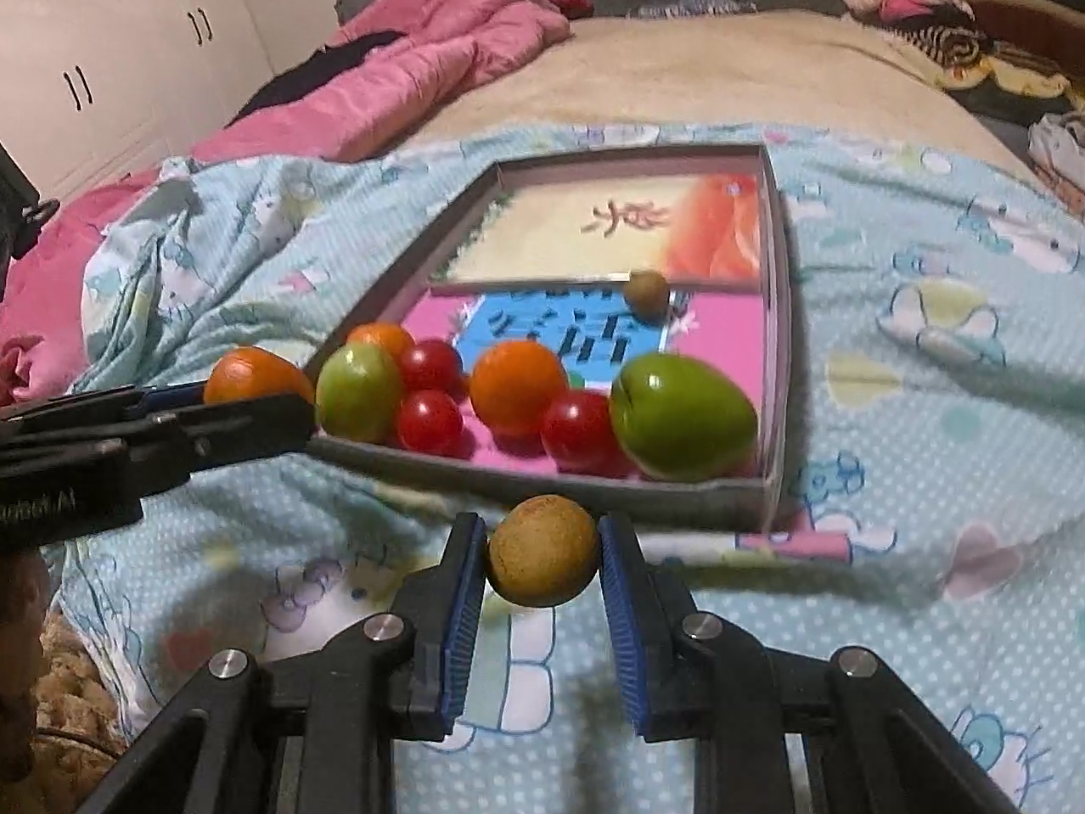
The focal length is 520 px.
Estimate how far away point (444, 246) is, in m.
0.352
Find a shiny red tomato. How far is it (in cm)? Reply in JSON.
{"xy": [430, 425], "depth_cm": 21.2}
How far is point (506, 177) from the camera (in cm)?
41.7
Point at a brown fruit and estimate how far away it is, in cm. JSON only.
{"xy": [543, 551], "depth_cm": 10.7}
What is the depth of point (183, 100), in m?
1.772
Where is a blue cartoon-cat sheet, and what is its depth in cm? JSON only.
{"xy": [958, 490], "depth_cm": 15.1}
